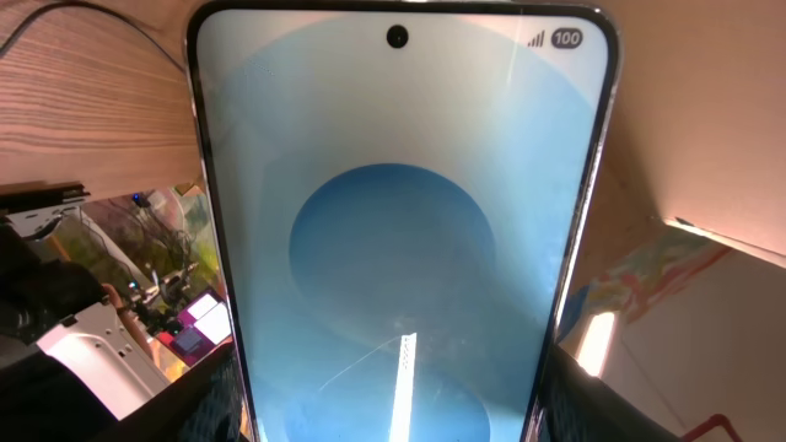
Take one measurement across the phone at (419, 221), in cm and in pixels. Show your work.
Real span: about 7.4 cm
Edges: (214, 221), (582, 221)
Span in the image = 582 - 214 = 368 px
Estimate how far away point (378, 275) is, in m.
0.085
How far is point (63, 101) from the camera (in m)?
0.394
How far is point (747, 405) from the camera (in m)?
2.040
